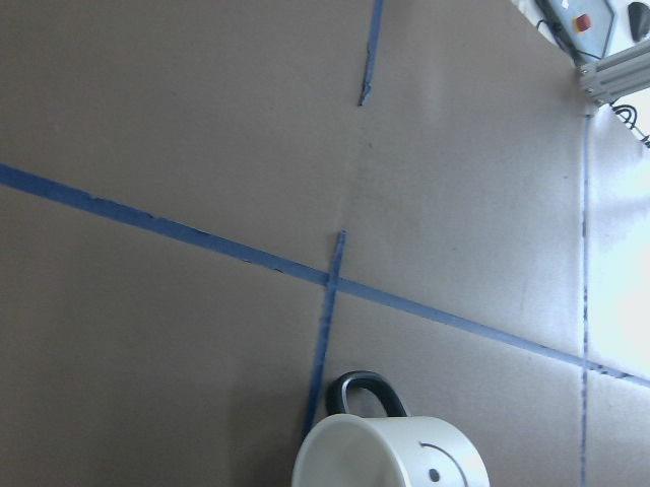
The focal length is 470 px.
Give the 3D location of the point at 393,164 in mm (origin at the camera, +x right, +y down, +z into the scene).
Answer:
(58, -68, 399)

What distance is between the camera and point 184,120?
0.288 m

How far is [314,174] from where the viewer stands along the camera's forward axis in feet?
1.131

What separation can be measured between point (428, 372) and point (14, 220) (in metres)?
0.312

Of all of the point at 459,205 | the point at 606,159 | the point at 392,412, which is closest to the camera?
the point at 392,412

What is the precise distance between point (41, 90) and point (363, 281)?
0.779 feet

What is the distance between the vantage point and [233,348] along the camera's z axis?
288 millimetres

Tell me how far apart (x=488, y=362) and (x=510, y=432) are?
0.074 m

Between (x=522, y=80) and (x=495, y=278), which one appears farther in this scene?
(x=522, y=80)

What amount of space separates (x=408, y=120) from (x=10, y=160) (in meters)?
0.304

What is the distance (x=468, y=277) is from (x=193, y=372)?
27.6cm

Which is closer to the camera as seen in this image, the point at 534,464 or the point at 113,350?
the point at 113,350

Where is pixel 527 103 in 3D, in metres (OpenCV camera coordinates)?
(0.240, -0.168, 0.558)

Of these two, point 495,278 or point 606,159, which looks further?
point 606,159

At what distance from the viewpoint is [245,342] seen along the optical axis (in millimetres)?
293

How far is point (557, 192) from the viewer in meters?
0.575

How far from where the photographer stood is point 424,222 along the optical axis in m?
0.415

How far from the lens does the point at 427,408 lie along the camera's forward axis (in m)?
0.386

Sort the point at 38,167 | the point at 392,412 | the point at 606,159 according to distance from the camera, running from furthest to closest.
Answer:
the point at 606,159 → the point at 392,412 → the point at 38,167

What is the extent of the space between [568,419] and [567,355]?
7.0 cm

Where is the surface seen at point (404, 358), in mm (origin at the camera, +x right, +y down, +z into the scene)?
(64, 91, 378)

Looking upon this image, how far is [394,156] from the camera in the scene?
15.79 inches

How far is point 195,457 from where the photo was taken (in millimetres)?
265
